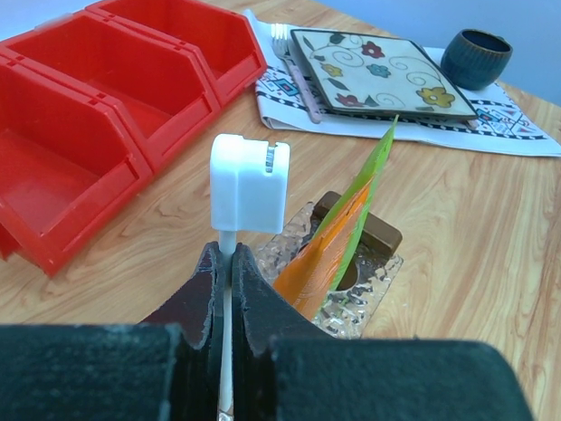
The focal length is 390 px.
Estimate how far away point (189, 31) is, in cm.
49.9
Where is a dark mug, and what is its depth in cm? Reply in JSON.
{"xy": [479, 52], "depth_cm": 55.0}
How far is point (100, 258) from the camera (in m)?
0.31
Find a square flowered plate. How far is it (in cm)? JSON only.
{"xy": [377, 76], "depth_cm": 55.3}
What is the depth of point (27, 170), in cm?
35.4
